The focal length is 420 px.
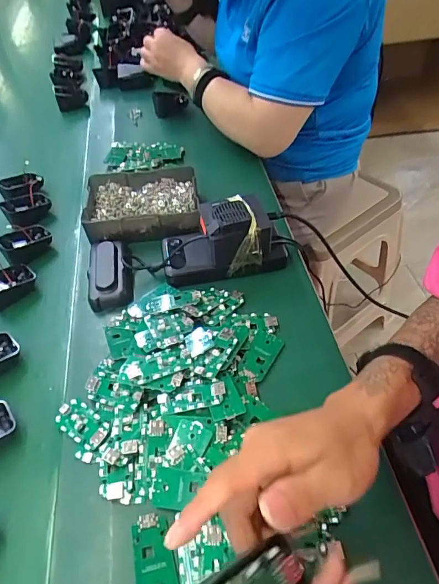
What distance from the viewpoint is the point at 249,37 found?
68.1 cm

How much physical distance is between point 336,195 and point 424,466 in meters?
0.609

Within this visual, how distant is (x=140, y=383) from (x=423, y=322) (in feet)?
0.902

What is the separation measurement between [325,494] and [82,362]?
31.7cm

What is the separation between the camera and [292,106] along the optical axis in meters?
0.661

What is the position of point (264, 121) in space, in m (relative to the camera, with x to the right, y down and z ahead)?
(0.074, -0.281, 0.687)

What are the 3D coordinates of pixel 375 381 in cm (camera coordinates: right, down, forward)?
(12.1, 6.9, 32.3)

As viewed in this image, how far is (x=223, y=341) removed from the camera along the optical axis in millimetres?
442

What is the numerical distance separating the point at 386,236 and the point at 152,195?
66.5 cm

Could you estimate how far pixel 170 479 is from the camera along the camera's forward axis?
14.12 inches

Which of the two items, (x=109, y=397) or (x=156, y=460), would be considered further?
(x=109, y=397)

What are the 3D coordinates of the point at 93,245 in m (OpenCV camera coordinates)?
(-0.171, -0.064, 0.567)

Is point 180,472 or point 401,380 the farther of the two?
point 180,472

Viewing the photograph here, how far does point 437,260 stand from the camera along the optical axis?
1.374 feet

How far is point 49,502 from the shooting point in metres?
0.378

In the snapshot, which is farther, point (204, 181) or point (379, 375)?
point (204, 181)

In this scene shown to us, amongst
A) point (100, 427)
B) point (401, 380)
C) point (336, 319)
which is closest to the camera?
point (401, 380)

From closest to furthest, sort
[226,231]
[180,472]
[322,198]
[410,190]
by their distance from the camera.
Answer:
[180,472] → [226,231] → [322,198] → [410,190]

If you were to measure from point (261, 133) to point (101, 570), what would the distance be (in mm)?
635

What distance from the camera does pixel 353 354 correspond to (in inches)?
49.41

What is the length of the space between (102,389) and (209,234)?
0.209m

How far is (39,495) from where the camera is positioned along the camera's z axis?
0.384 meters

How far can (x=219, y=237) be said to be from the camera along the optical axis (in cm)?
48.5
